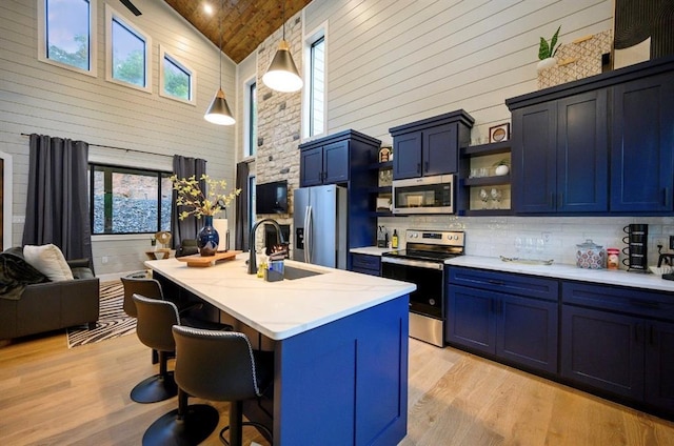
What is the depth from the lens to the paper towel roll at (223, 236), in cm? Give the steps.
Edges: (220, 218), (221, 251)
Physical span across the line of sight ≈ 32.8 cm
Span in pixels = √((221 - 220)² + (251 - 218)²) = 33 px
Focal length ≈ 290 px
Depth = focal length × physical span / span in pixels = 290 × 32.8 / 33 = 288.2 cm
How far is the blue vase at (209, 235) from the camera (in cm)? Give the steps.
Edges: (208, 215), (208, 256)
Physical span across the line of sight ≈ 35.6 cm
Span in pixels = 256 - 215 = 41 px
Depth = focal length × physical span / span in pixels = 290 × 35.6 / 41 = 251.8 cm
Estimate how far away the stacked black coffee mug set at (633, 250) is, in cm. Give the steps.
Edges: (635, 223), (634, 271)
Physical span across the line of sight ≈ 37.7 cm
Span in pixels = √((635 - 634)² + (271 - 223)²) = 48 px
Depth = focal length × physical span / span in pixels = 290 × 37.7 / 48 = 227.8 cm
